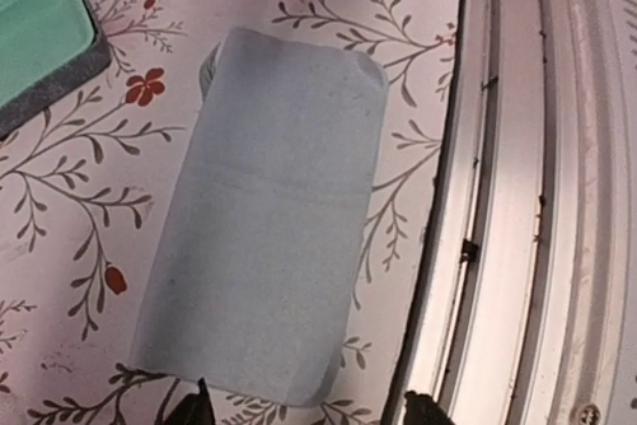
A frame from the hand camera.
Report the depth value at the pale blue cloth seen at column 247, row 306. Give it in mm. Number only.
140
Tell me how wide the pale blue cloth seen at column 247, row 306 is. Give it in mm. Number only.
68
